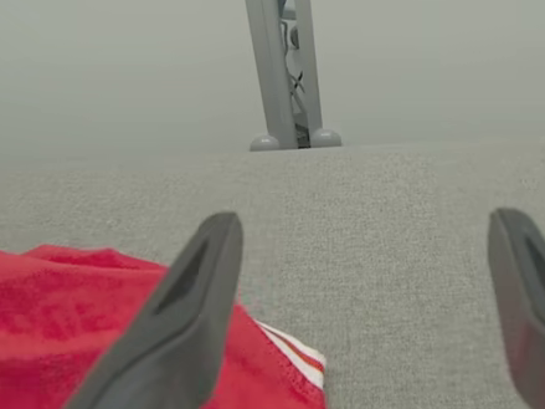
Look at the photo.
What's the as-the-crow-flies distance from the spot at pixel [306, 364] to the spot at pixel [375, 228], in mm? 124 mm
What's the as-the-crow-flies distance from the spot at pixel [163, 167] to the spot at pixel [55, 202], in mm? 80 mm
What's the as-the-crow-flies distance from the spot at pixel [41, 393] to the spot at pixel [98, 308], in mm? 37 mm
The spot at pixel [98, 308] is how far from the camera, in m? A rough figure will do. 0.26 m
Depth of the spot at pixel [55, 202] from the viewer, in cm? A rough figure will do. 44 cm
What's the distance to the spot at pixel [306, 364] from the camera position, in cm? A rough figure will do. 26 cm
